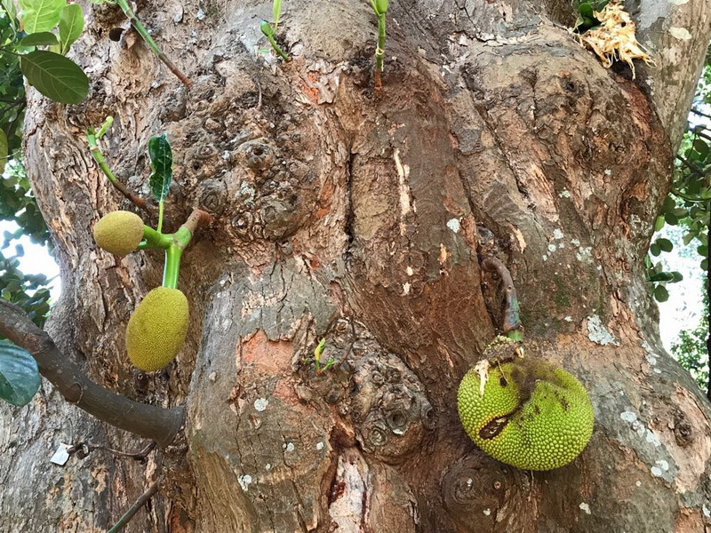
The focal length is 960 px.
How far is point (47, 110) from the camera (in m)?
1.704
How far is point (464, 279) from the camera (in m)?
1.389
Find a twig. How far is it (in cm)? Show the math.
Position in the image: (107, 171)
Edges: (87, 128), (149, 214)
Apparent span = sqrt((149 - 87)^2 + (214 - 128)^2) = 106 px
True span ≈ 13.7 cm
Depth = focal length * true span / apparent span = 960 * 13.7 / 106 = 124.1 cm
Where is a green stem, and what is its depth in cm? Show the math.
Position in the image: (180, 245)
Edges: (163, 285), (198, 210)
Apparent span = sqrt((198 - 163)^2 + (285 - 210)^2) = 83 px
True span ≈ 11.3 cm
Depth = focal length * true span / apparent span = 960 * 11.3 / 83 = 130.7 cm
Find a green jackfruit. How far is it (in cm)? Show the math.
Position in the image: (526, 414)
Edges: (459, 393), (592, 432)
Apparent span = sqrt((592 - 459)^2 + (432 - 393)^2) = 139 px
True span ≈ 18.0 cm
Depth = focal length * true span / apparent span = 960 * 18.0 / 139 = 124.3 cm
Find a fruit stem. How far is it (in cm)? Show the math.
Position in the image: (510, 298)
Edges: (495, 258), (518, 339)
Apparent span = sqrt((518 - 495)^2 + (339 - 258)^2) = 84 px
True span ≈ 12.0 cm
Depth = focal length * true span / apparent span = 960 * 12.0 / 84 = 137.1 cm
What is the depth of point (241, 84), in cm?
146.4
